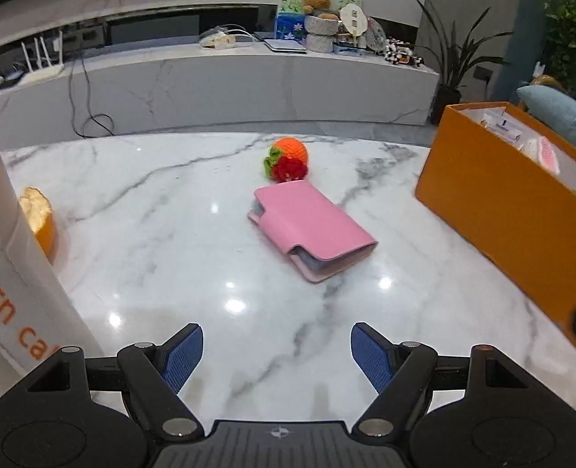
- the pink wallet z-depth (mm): 263
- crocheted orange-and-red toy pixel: column 288, row 159
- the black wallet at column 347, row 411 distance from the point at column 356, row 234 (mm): not in the image
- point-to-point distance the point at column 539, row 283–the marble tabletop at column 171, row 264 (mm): 332
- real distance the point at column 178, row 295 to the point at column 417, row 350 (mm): 180
